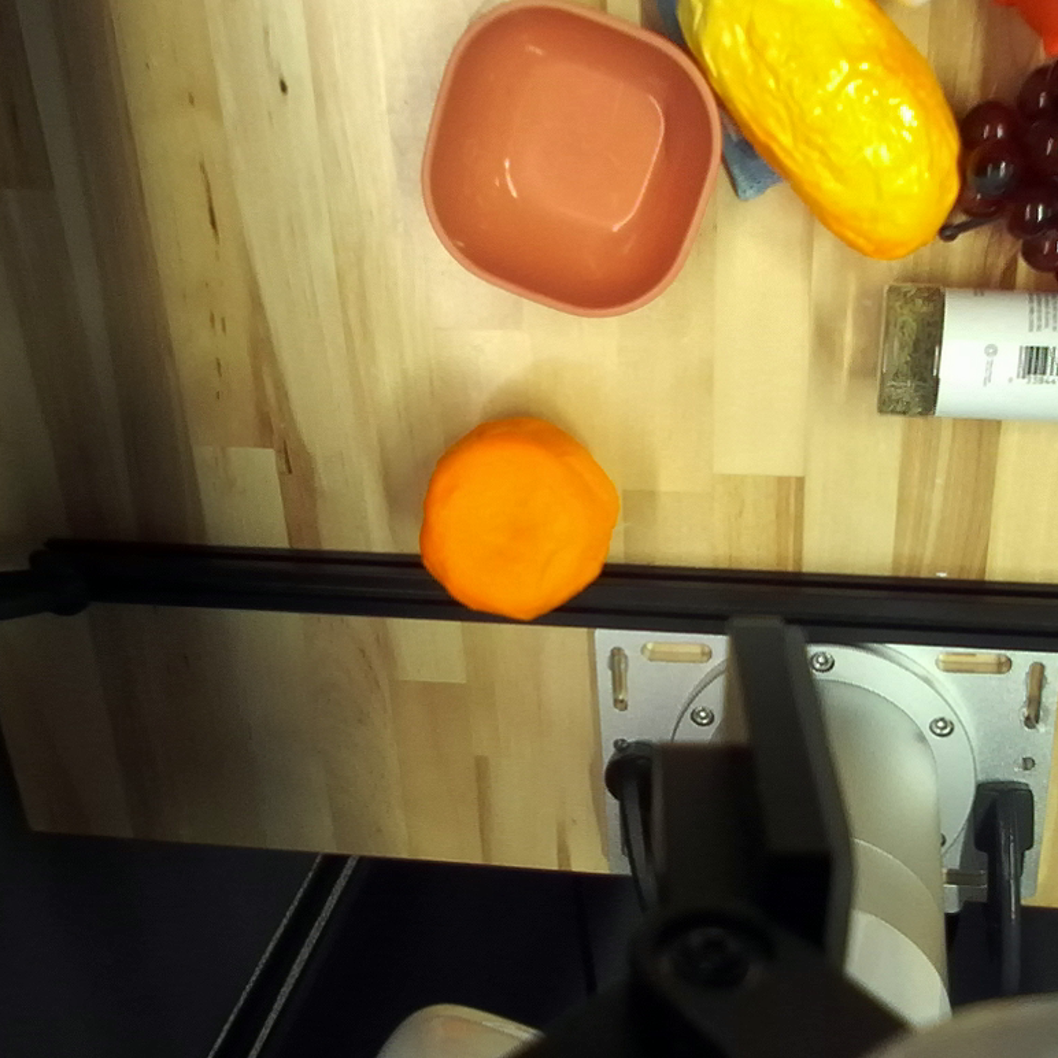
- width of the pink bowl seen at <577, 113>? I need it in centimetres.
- Somewhere near 9.5cm.
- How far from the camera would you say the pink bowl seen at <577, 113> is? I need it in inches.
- Its depth is about 19.3in.
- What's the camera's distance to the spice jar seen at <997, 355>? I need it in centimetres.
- Close to 47.4cm.
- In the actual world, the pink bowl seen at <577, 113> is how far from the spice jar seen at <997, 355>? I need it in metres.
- Straight line: 0.162m.
